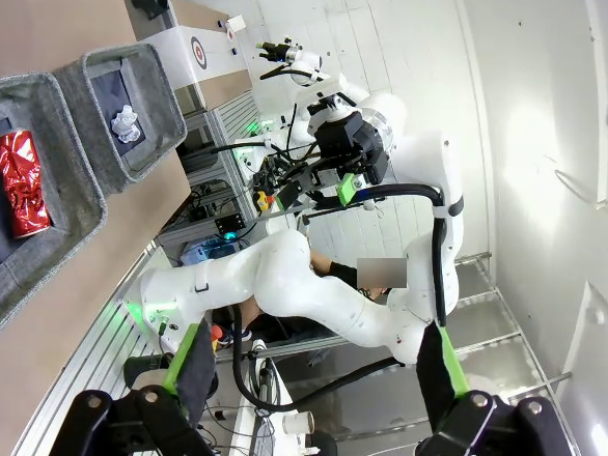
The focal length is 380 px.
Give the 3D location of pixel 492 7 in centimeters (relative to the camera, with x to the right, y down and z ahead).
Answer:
(142.9, -167.9, 226.4)

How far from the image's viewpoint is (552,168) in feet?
7.106

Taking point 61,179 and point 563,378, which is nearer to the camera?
point 61,179

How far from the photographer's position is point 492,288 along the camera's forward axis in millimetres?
3541

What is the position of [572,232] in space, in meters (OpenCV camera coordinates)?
(1.779, 0.017, 2.060)

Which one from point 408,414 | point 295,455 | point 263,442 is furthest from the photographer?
point 408,414

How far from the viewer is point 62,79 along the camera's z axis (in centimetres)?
44.0

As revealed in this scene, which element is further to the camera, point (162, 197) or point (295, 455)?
point (295, 455)

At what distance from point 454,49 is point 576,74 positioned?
1.443 m

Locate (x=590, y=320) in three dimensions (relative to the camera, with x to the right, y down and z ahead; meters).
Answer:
(1.966, 0.615, 1.990)

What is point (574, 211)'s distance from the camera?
200.3 cm

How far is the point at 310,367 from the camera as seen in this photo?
3.055 meters

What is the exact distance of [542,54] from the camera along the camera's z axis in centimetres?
189.0

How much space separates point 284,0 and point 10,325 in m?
3.224

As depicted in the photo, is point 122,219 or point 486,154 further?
point 486,154

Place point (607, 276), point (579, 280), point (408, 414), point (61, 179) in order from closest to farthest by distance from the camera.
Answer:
point (61, 179), point (607, 276), point (579, 280), point (408, 414)

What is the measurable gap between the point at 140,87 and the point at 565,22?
219.0cm

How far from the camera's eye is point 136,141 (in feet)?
2.261

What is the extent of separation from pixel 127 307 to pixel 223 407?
0.422m

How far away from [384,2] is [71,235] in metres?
3.176

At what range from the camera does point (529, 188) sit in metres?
2.567

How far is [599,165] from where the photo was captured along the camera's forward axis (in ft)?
5.244

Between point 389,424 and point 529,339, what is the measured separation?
1.519 m
